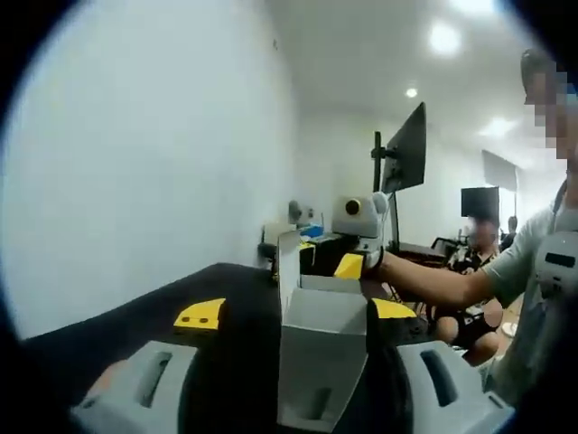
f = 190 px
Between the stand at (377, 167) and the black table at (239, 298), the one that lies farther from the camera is the stand.
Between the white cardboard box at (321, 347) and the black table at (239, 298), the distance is 16.6 inches.
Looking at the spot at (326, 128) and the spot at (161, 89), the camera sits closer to the spot at (161, 89).
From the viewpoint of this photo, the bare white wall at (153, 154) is 15.2 inches away.
